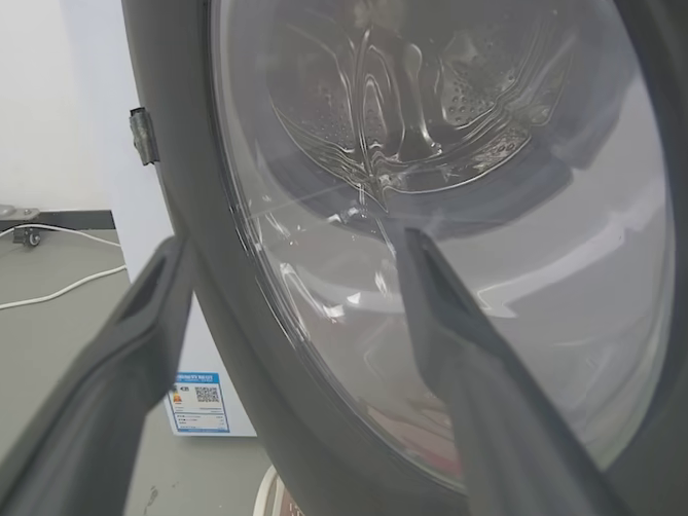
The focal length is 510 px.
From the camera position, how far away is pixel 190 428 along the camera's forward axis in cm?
65.0

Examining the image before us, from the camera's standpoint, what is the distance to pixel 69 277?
1.011m

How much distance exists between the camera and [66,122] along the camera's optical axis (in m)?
1.010

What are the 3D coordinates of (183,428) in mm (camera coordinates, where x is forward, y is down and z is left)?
(650, 216, 205)

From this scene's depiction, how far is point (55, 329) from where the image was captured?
883 mm

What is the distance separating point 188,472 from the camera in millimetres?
653

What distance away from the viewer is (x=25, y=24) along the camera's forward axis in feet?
2.934

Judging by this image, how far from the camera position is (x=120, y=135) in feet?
1.381

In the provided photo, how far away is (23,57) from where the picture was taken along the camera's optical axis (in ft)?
3.055

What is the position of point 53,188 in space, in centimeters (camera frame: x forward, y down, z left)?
(110.2, -15.7, 66.2)

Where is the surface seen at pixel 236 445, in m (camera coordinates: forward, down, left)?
(0.681, 0.247, 0.144)

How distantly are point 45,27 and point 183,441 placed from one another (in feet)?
2.634

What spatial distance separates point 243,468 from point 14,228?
2.799ft

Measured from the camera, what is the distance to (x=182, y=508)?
24.17 inches
